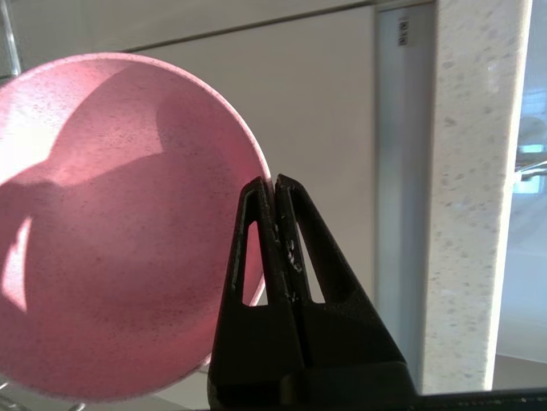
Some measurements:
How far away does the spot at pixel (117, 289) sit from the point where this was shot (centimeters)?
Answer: 18.3 centimeters
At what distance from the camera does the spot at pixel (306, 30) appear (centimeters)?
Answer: 23.4 centimeters
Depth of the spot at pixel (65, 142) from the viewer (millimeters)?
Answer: 172 millimeters
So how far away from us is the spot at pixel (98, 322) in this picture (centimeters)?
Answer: 17.1 centimeters
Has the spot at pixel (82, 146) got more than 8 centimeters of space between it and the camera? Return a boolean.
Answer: true
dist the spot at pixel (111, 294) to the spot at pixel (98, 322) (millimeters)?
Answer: 15 millimeters
